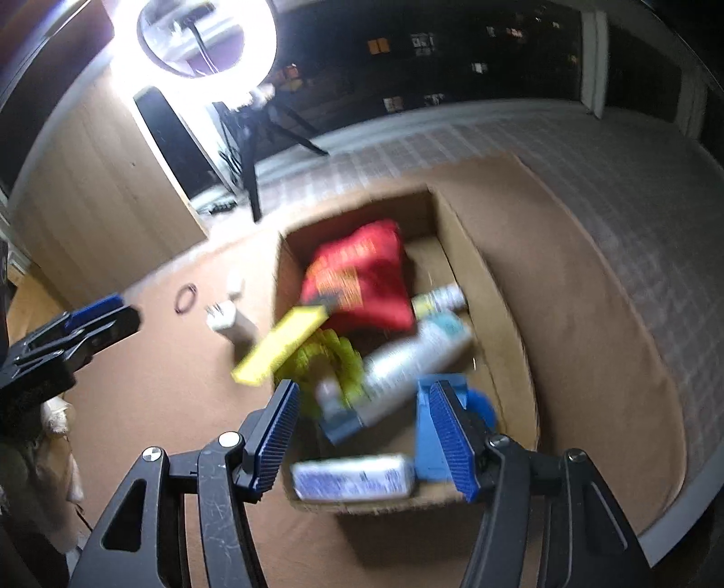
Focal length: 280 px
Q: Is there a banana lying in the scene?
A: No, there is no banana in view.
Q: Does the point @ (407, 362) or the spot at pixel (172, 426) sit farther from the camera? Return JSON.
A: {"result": "spot at pixel (172, 426)"}
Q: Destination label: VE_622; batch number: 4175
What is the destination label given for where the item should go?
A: The destination label is VE_622.
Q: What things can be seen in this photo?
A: There is an open cardboard box holding a red packet, a white bottle or tube, a blue item and other small goods, along with a lit lamp on a tripod, a small dark band, a white plug-like item and black gripper jaws with blue pads.
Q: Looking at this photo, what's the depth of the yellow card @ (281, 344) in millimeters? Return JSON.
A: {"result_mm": 184}
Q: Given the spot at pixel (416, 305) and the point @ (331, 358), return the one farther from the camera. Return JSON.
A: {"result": "spot at pixel (416, 305)"}
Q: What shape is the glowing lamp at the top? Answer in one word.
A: Ring
